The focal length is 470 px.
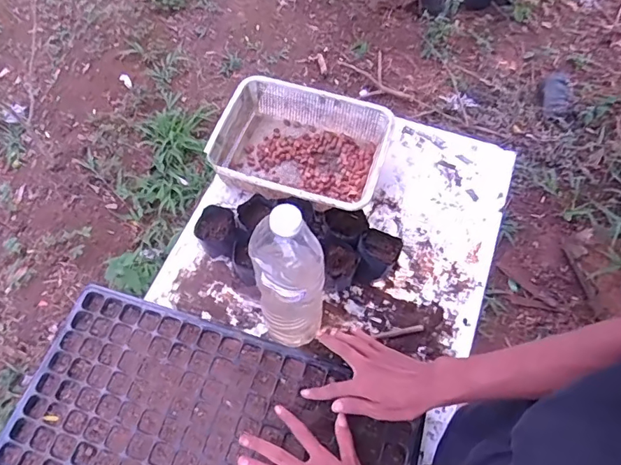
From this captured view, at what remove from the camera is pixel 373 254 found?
2.413ft

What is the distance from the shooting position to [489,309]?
4.829 ft

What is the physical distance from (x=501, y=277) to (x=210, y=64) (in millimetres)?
1463

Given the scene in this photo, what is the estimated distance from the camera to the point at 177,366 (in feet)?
2.171

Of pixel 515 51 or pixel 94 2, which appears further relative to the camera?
pixel 94 2

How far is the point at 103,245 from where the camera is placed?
1.586 m

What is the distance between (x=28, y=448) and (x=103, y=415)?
0.339 ft

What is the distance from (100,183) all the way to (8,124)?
0.663 m

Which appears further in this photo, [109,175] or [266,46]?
[266,46]

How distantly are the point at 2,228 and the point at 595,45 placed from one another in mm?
2495

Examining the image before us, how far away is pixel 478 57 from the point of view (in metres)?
1.997

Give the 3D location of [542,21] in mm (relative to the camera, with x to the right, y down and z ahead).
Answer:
(1008, -923, 2127)

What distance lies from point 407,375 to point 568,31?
2120 mm

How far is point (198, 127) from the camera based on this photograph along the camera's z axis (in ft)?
6.109

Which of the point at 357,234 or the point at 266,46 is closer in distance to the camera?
the point at 357,234

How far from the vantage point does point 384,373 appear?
23.85 inches

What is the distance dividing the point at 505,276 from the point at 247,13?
65.79 inches

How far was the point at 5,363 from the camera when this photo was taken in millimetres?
1336

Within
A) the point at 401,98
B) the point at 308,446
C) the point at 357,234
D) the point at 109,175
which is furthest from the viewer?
the point at 401,98

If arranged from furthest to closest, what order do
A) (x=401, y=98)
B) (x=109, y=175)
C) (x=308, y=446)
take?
(x=401, y=98) > (x=109, y=175) > (x=308, y=446)

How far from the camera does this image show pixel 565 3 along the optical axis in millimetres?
2233

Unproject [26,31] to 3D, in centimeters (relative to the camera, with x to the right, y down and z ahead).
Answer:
(-140.6, -99.8, 227.4)

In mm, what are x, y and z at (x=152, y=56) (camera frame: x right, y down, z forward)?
(-687, -764, 2028)
